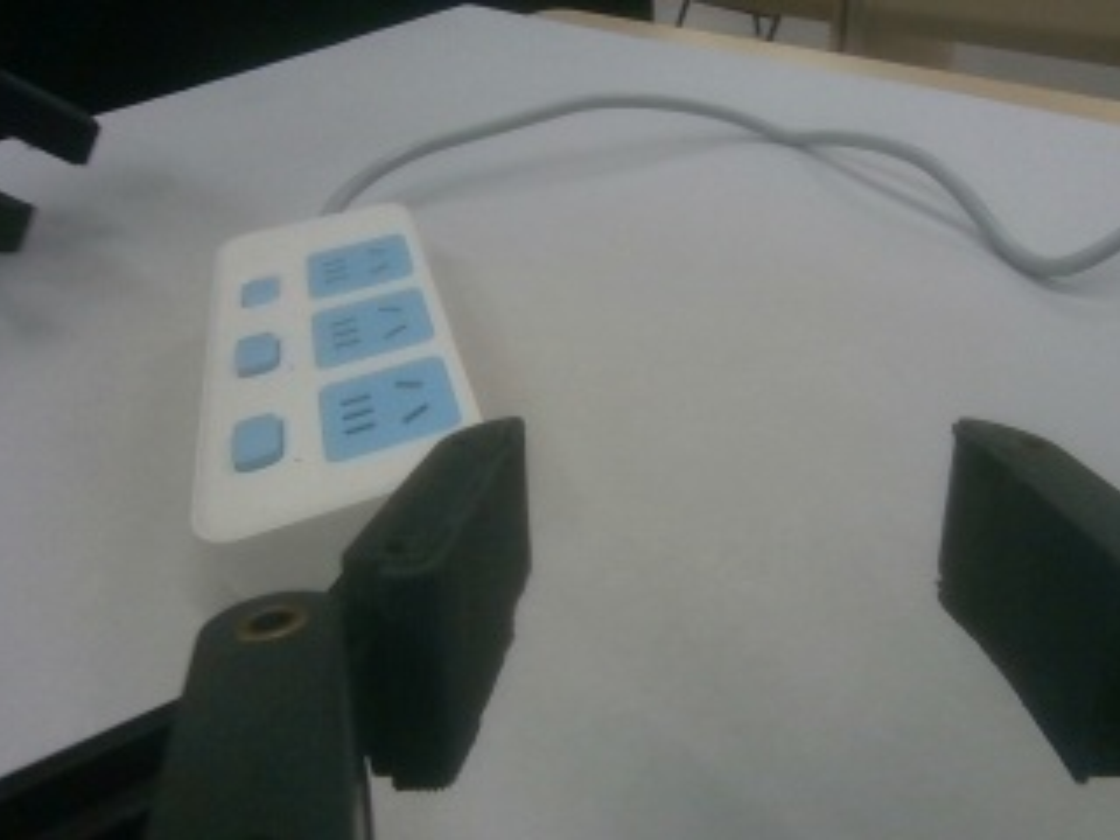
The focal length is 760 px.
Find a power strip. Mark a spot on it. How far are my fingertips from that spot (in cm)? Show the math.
Where the fingertips would meet: pixel (730, 464), depth ≈ 11.2 cm
Power strip: pixel (327, 376), depth ≈ 21.4 cm
Forward = object depth - fingertip depth = 21.4 - 11.2 = 10.2 cm
Right of the fingertips ≈ -10.6 cm
Down from the fingertips ≈ -1.9 cm
Straight-line distance = √(forward² + right² + down²) = √(10.2² + (-10.6)² + (-1.9)²) = 14.8 cm
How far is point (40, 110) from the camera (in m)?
0.340
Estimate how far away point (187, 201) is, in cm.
37.9
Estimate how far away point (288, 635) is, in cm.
6.3
